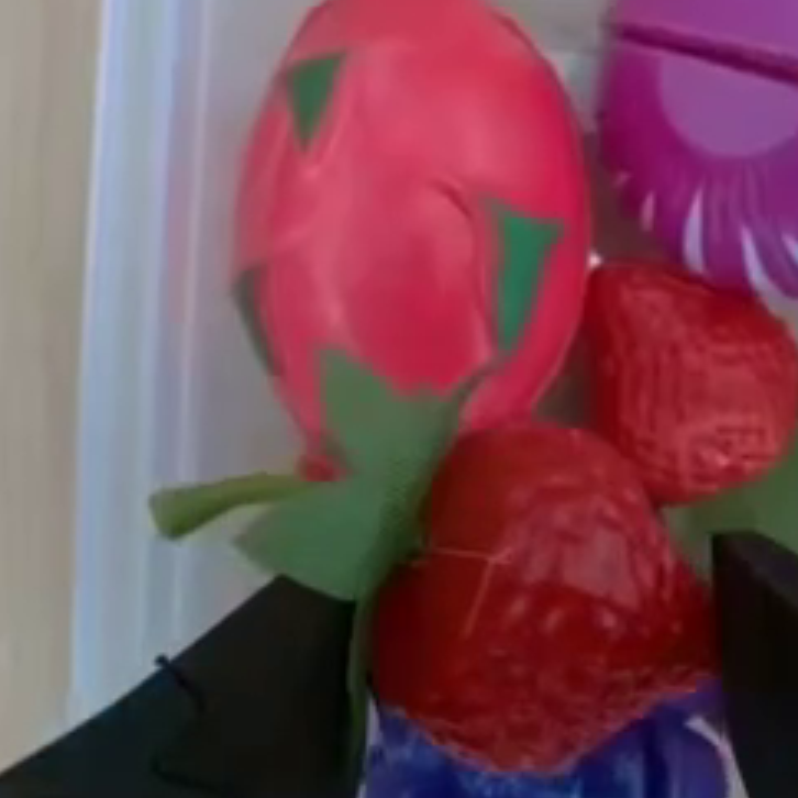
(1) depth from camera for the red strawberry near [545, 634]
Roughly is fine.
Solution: Roughly 9 cm from the viewpoint.
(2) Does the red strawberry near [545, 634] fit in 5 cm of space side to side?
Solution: yes
